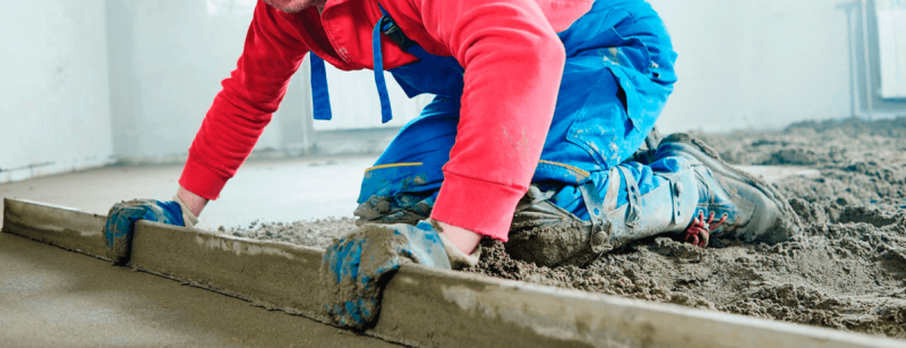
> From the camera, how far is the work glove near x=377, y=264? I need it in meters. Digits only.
1.05
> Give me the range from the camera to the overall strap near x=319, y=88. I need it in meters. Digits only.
1.65
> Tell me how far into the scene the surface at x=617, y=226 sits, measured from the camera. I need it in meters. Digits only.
1.51
